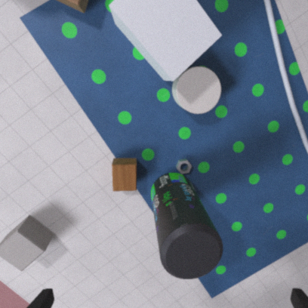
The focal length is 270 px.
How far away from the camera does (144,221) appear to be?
13.92 inches

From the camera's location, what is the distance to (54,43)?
0.293 metres

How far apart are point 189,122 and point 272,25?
14.0 cm

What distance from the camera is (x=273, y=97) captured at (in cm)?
32.2

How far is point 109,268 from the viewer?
368 mm

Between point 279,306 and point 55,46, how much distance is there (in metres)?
0.479

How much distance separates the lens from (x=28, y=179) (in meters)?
0.329

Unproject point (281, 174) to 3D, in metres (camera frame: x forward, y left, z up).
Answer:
(0.349, -0.173, -0.028)

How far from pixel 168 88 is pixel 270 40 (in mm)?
130

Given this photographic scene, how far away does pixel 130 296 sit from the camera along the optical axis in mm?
383

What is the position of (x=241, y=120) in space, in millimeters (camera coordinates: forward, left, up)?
(326, -108, 41)

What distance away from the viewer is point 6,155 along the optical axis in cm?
32.1

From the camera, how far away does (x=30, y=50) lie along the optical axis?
0.295 metres
